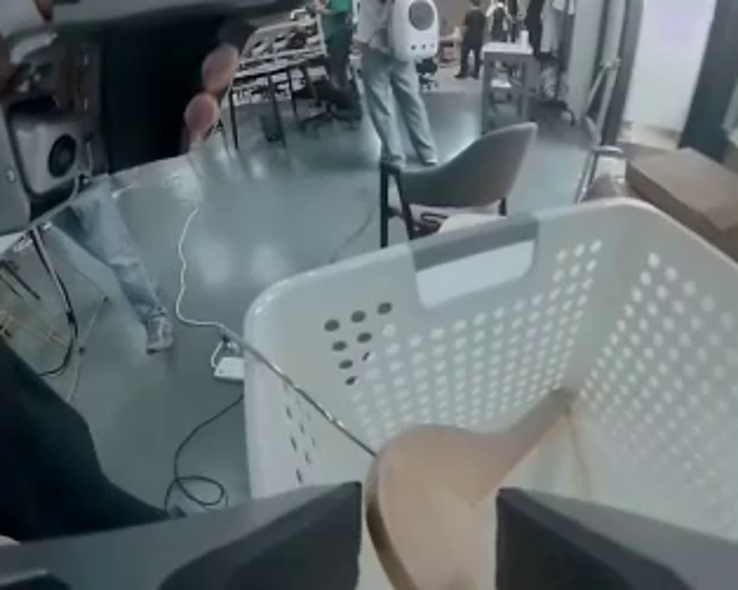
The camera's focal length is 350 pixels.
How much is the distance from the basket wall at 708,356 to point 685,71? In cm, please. 321.8
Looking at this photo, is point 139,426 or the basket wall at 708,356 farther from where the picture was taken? point 139,426
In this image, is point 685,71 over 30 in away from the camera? Yes.
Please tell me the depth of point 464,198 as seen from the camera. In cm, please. 114.9
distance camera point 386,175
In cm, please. 119.8
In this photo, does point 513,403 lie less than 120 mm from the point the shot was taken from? No.
